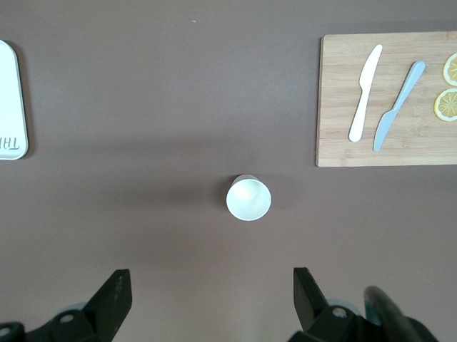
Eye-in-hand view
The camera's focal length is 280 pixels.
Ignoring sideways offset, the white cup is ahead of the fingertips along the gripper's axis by 15 inches.
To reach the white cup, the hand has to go right.
